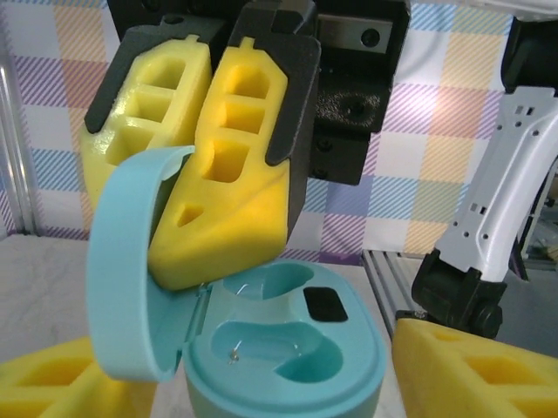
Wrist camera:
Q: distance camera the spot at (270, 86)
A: The spot at (270, 86) sits about 3.3 in away.
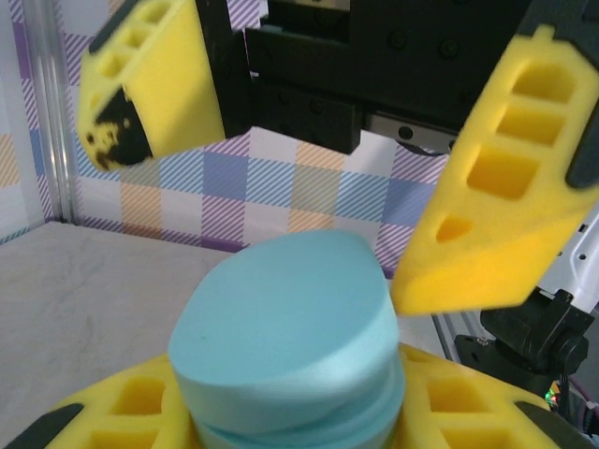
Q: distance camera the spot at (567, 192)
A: The spot at (567, 192) sits about 2.4 in away.
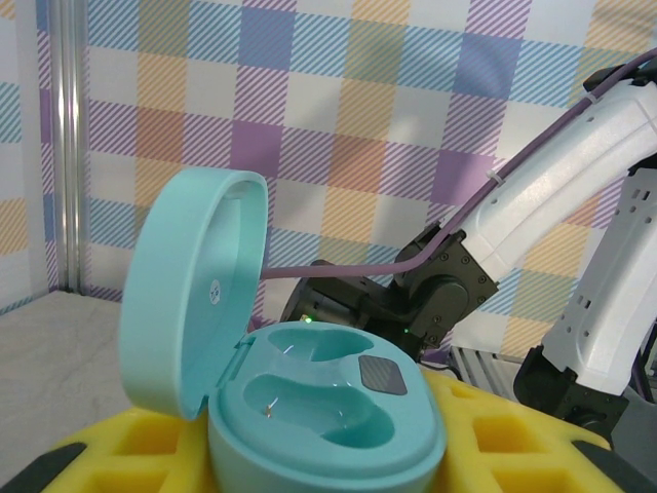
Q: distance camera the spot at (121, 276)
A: The spot at (121, 276) sits about 31.0 in away.
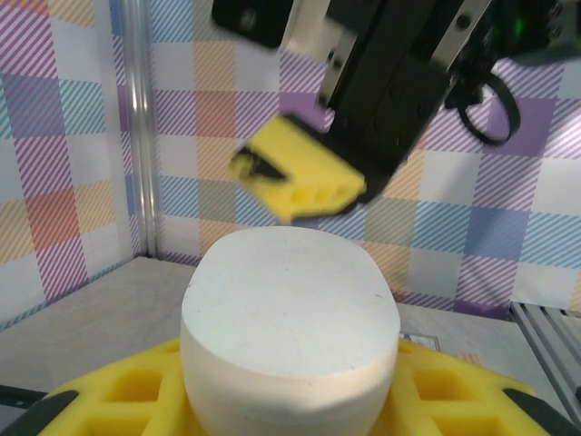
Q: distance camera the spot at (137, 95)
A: The spot at (137, 95) sits about 27.9 in away.
